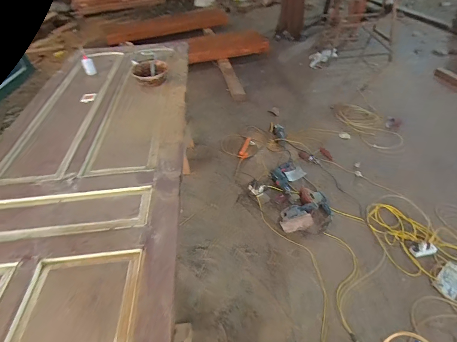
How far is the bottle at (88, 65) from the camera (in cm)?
161.5
